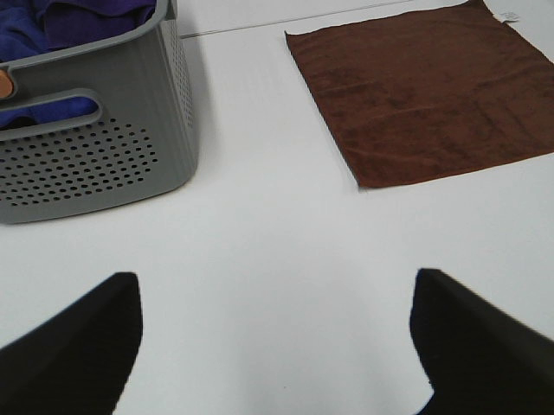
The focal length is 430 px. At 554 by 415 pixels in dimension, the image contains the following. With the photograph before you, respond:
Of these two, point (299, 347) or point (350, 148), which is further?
point (350, 148)

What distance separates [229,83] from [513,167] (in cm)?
37.1

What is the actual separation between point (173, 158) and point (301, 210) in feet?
0.47

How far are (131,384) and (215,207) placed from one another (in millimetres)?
185

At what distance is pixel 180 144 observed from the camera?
43.4cm

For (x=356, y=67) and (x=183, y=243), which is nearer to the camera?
(x=183, y=243)

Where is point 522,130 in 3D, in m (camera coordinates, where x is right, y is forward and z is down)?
(0.291, 0.508, -0.069)

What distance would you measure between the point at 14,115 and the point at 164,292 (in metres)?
0.20

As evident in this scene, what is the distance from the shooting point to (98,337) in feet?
0.31

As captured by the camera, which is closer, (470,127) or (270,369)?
(270,369)

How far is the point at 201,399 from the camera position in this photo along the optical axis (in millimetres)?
338

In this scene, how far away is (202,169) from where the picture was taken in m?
0.50

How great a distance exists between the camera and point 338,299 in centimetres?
38.5

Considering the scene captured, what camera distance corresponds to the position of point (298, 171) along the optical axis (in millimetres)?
488

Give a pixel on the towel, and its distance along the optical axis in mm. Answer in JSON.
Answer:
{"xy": [424, 95], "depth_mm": 559}

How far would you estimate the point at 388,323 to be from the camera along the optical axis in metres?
0.37

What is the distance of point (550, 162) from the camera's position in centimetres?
47.6

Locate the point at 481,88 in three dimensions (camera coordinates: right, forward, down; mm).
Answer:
(268, 560, -130)
